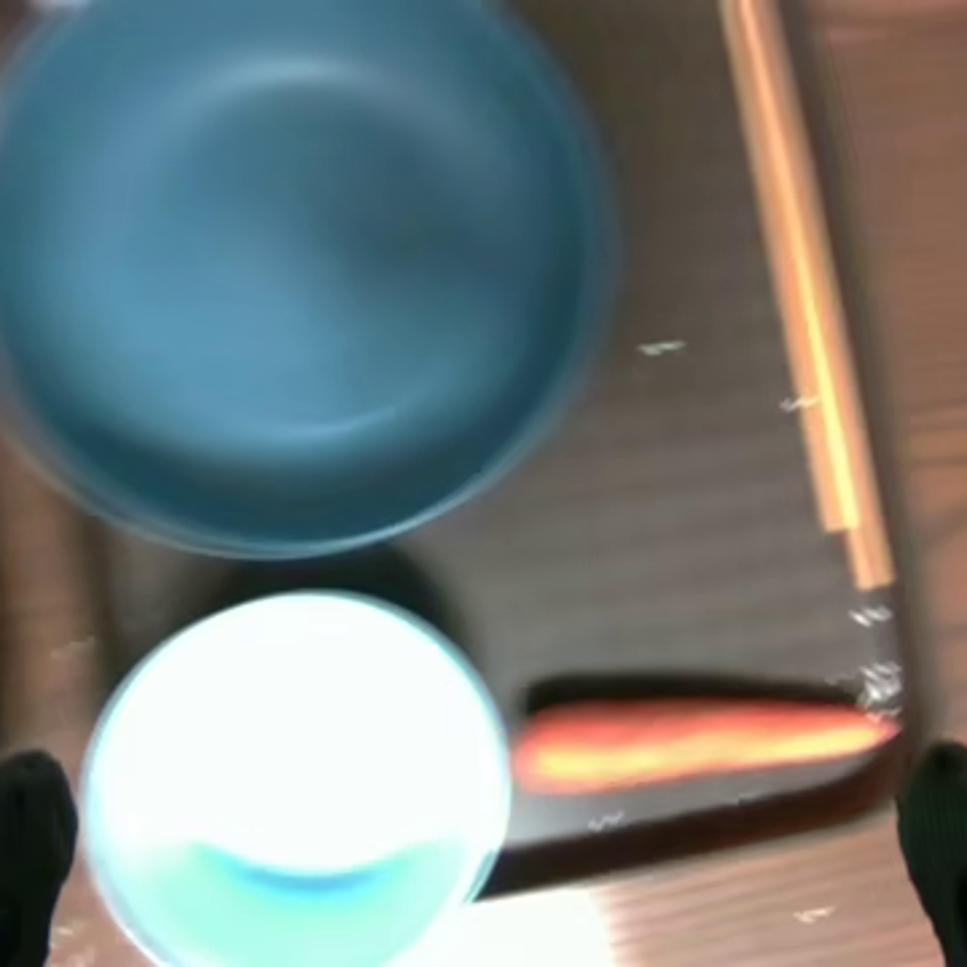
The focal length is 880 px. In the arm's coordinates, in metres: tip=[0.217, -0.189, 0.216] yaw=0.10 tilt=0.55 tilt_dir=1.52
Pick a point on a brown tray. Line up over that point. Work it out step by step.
Brown tray: pixel (670, 554)
Spot straight below the gripper: (426, 631)
Offset right in the picture ≈ 0.090 m
Offset up in the picture ≈ 0.029 m
Picture right, in the arm's axes = (cos(yaw), sin(yaw)) = (cos(0.10), sin(0.10)) = (0.995, 0.100)
Picture up, in the arm's axes = (-sin(yaw), cos(yaw)) = (-0.100, 0.995)
Move = offset right × picture right + offset up × picture up = 0.090 × (0.995, 0.100) + 0.029 × (-0.100, 0.995) = (0.087, 0.038) m
Goal = tip + move = (0.217, -0.189) + (0.087, 0.038) = (0.304, -0.151) m
Distance to move = √(0.087² + 0.038²) = 0.095 m
Lined up to begin with (within 0.02 m)? 0.095 ≥ 0.02, so no
